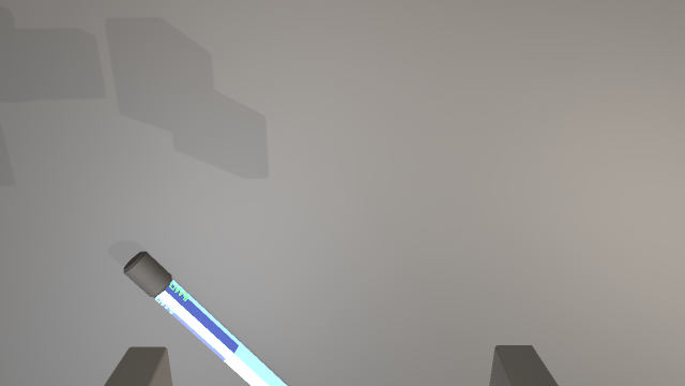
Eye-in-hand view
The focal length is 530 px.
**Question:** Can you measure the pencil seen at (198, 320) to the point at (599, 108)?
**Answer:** about 16.4 cm

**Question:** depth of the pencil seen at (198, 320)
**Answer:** about 19.8 cm

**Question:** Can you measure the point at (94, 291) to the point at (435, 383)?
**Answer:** about 14.4 cm

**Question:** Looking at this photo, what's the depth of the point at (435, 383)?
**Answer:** about 22.8 cm

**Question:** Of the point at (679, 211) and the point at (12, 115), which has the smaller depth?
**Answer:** the point at (12, 115)

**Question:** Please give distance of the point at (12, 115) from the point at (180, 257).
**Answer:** about 7.3 cm

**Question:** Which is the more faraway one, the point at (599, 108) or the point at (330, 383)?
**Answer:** the point at (330, 383)

